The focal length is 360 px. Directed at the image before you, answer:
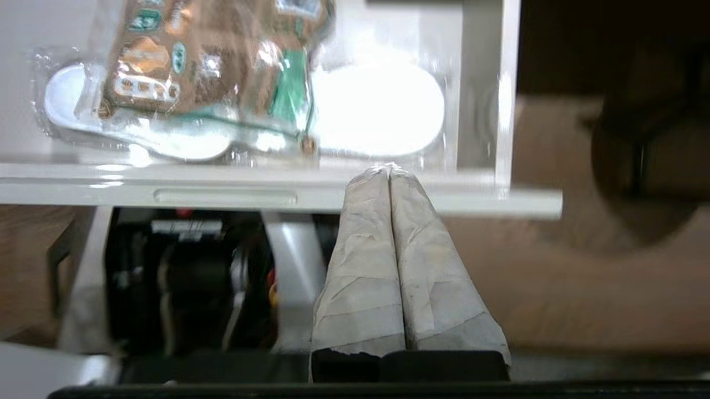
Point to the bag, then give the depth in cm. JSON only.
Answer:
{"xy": [211, 56], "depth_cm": 43.8}

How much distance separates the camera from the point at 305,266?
67.6 centimetres

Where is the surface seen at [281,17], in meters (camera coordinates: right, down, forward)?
(-0.094, -0.231, 0.441)

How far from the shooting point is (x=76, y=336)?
691mm

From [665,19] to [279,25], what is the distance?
96.7 centimetres

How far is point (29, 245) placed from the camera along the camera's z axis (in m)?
0.951

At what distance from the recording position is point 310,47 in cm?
45.4

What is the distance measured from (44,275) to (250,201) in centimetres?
103.1

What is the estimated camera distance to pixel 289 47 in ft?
1.451

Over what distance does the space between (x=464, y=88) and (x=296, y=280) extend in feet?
1.450

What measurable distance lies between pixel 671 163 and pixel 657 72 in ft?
0.769

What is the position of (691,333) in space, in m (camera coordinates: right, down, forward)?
(0.873, 0.340, 0.925)

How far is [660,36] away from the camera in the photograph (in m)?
0.863

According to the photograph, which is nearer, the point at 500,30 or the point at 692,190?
the point at 500,30

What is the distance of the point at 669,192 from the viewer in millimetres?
917

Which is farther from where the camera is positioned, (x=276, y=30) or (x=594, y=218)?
(x=594, y=218)

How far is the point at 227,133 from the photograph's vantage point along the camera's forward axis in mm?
447

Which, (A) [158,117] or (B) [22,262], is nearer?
(A) [158,117]
